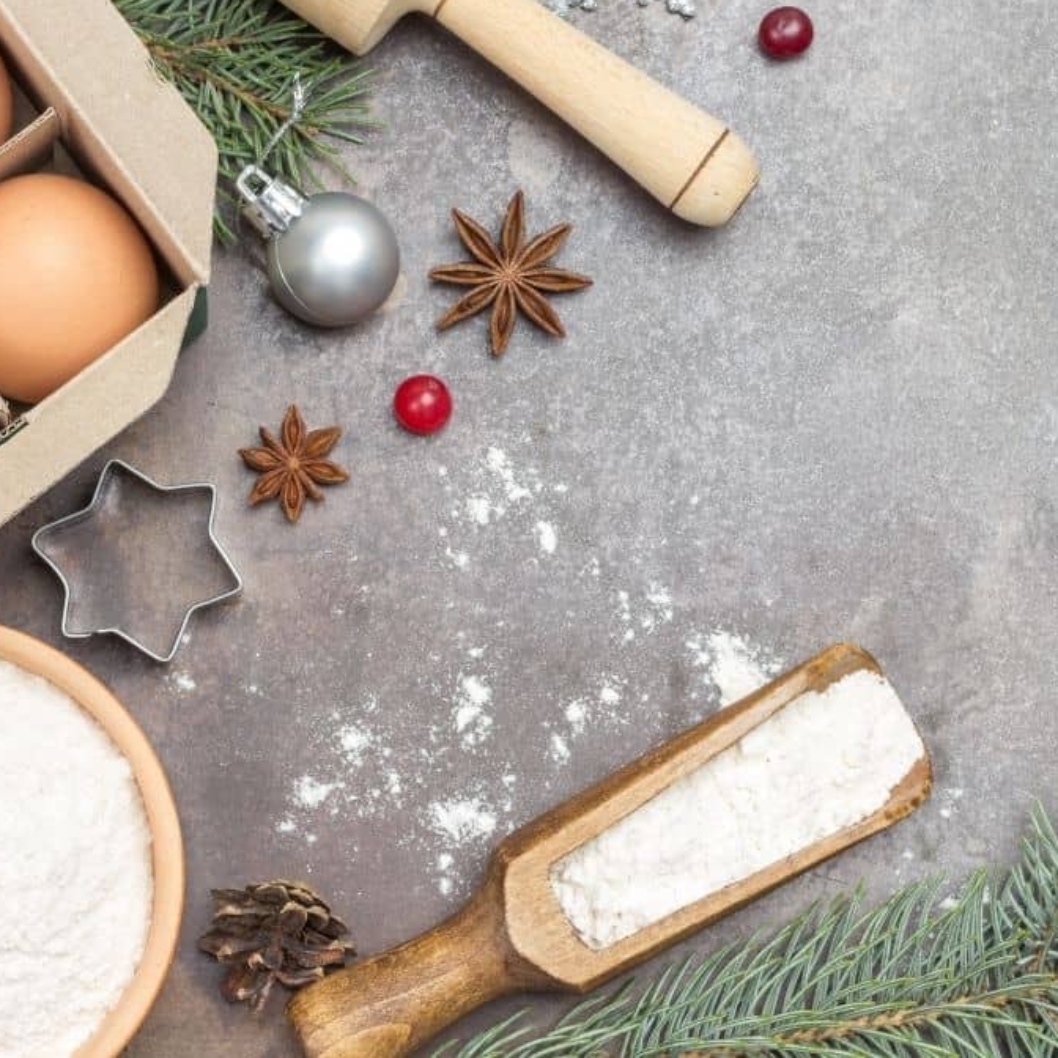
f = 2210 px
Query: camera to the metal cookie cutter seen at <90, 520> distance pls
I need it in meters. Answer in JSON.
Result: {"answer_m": 0.481}
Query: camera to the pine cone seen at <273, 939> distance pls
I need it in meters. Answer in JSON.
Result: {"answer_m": 0.471}
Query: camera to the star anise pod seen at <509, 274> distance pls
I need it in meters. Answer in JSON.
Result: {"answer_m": 0.488}
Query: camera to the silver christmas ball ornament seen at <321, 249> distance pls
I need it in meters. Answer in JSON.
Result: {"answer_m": 0.466}
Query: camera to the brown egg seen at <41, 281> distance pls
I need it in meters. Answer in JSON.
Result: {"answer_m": 0.411}
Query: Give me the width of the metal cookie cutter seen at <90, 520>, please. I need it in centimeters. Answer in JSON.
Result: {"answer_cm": 4.5}
